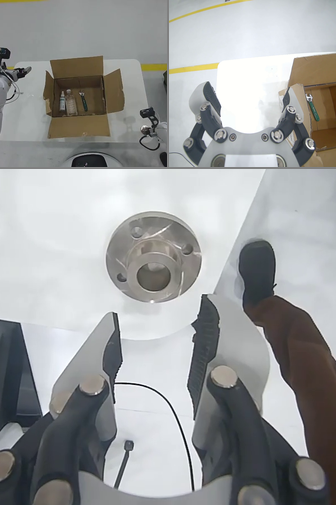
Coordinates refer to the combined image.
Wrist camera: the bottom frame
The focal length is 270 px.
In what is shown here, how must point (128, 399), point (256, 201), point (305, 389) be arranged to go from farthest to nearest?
point (128, 399)
point (256, 201)
point (305, 389)

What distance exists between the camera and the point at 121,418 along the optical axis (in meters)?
1.344

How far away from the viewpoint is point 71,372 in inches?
3.72

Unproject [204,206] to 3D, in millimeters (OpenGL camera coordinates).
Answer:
(19, 71, -141)

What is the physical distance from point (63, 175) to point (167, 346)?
938 millimetres

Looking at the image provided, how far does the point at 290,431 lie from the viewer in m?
1.472

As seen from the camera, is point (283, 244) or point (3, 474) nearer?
point (3, 474)

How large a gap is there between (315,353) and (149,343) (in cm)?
59.3

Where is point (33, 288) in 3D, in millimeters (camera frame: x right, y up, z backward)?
(-90, 32, -172)

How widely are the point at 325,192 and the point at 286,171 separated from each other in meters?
0.142

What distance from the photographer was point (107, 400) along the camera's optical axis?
0.085 meters

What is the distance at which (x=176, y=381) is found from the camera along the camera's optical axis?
1.178 m

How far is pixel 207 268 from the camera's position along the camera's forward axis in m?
0.166

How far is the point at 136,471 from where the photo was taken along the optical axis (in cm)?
167.3

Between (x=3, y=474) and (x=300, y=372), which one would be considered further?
(x=300, y=372)

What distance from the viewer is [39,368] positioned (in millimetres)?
606

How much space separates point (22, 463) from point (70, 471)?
17 millimetres
